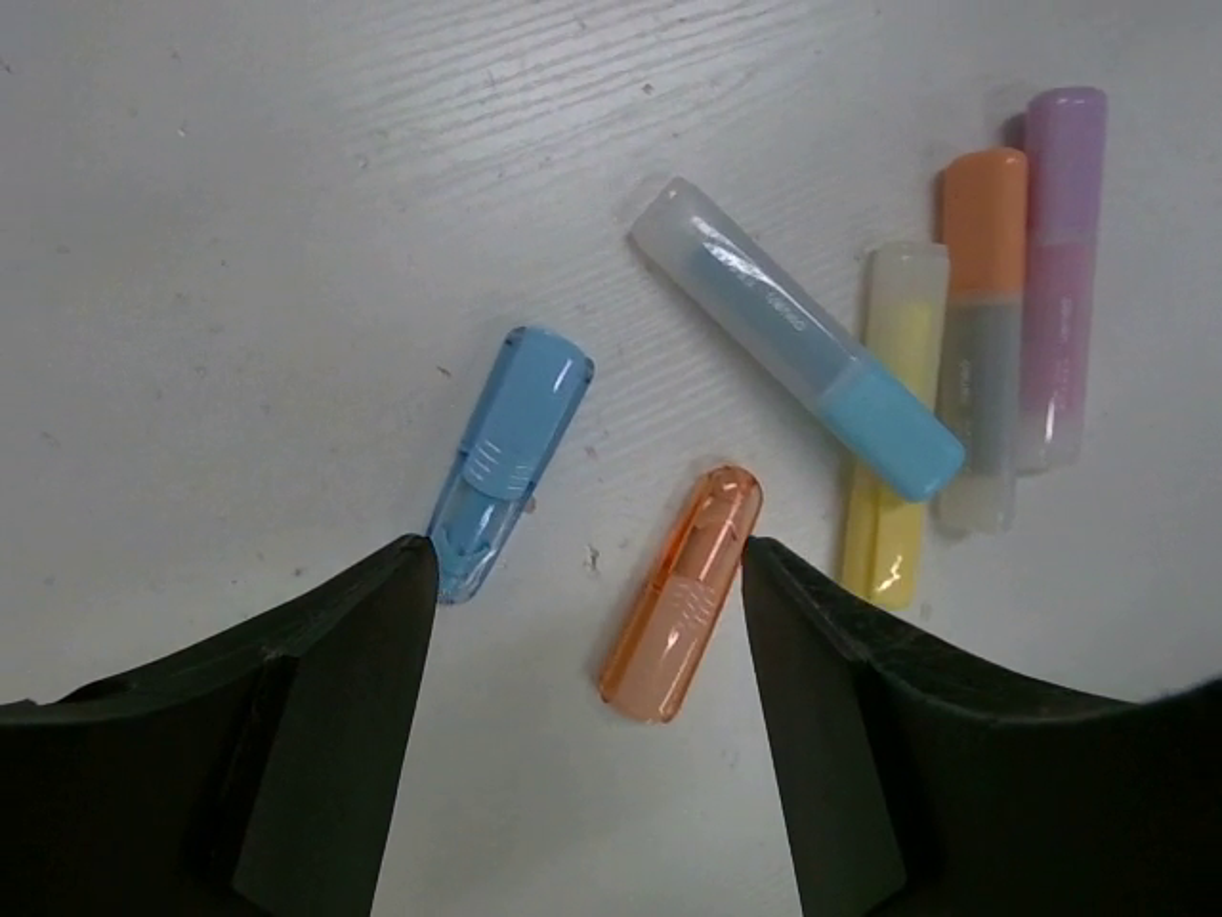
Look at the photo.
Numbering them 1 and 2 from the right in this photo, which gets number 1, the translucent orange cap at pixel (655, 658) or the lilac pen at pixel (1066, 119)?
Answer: The lilac pen.
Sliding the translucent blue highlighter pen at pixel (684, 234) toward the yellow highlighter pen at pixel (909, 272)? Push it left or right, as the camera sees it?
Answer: Right.
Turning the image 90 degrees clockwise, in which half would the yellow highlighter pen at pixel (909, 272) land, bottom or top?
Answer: Bottom.
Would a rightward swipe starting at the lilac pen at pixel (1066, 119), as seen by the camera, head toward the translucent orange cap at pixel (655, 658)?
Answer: No.
